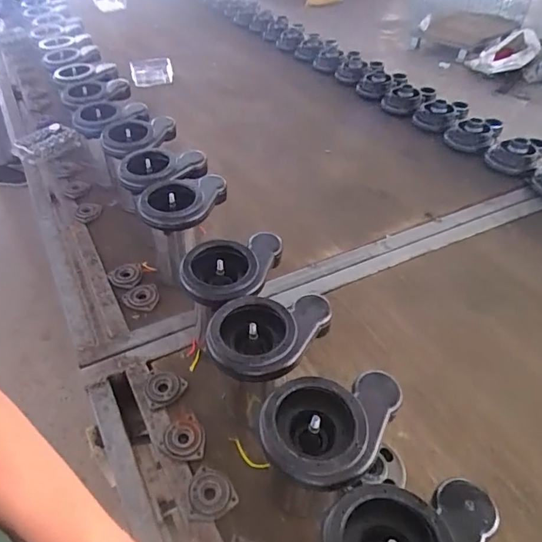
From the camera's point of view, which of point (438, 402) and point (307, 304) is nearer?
point (307, 304)

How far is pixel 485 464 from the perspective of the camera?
68.0 cm

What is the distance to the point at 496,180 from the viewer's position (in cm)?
121.5

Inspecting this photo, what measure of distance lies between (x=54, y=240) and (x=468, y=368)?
86.1cm

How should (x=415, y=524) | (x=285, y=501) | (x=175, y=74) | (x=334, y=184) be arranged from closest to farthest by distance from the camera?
(x=415, y=524) → (x=285, y=501) → (x=334, y=184) → (x=175, y=74)

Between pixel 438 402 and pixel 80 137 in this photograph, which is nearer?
pixel 438 402

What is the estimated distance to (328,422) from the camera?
1.797 feet

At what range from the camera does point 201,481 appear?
2.065 ft

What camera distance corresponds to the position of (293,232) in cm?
105.5

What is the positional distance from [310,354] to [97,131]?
0.692 meters

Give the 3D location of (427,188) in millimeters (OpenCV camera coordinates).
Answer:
(388, -208, 1195)

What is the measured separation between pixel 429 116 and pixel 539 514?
3.647 ft

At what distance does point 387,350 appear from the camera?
0.809 m

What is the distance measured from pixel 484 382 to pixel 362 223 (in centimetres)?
43.9

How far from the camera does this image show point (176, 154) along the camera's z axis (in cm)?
91.4

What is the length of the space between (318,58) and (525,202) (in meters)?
0.969

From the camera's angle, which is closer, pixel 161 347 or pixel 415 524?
pixel 415 524

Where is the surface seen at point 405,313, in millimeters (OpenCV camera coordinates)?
(244, 76, 870)

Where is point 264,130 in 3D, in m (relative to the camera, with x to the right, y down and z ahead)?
(-0.023, -0.420, 1.371)

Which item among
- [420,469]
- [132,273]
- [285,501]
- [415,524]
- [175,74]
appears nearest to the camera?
[415,524]

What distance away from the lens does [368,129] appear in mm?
1431

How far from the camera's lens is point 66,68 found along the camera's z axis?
1.225 metres

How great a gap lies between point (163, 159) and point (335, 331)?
0.473m
